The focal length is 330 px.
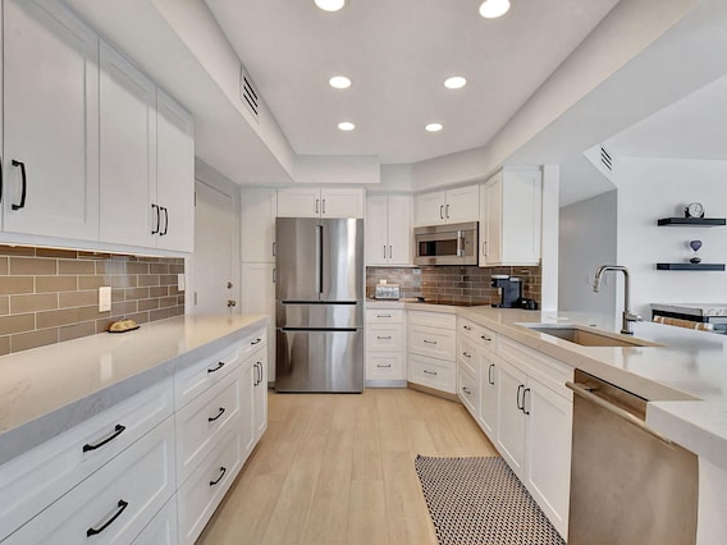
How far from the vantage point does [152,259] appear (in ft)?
6.97

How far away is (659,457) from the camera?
92 cm

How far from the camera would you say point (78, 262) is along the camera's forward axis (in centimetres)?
157

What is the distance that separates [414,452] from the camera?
7.69 feet

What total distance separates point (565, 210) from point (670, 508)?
469cm

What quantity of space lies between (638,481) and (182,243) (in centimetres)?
221

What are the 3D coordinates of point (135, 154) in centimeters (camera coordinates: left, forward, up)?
(101, 151, 52)

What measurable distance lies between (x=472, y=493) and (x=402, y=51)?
250 centimetres

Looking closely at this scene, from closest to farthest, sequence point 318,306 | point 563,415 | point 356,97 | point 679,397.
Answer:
point 679,397
point 563,415
point 356,97
point 318,306

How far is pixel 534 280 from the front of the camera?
3.04 m

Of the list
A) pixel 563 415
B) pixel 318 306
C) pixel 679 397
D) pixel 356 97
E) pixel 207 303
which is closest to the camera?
pixel 679 397

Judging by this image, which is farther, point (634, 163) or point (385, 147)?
point (634, 163)

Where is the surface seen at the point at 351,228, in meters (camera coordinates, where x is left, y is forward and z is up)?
(0.12, 3.40, 0.45)

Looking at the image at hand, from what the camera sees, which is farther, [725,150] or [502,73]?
[725,150]

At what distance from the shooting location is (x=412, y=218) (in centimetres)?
388

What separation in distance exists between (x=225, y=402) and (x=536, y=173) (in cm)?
298

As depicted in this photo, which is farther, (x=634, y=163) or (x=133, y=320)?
(x=634, y=163)

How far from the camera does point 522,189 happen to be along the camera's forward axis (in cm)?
293

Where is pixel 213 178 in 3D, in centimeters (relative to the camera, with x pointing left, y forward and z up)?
(134, 303, 84)

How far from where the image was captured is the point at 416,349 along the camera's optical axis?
3.55m

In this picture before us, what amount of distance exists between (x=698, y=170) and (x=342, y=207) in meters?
4.24

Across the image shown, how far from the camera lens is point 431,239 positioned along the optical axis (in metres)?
3.63

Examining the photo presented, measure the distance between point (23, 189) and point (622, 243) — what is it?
16.0ft
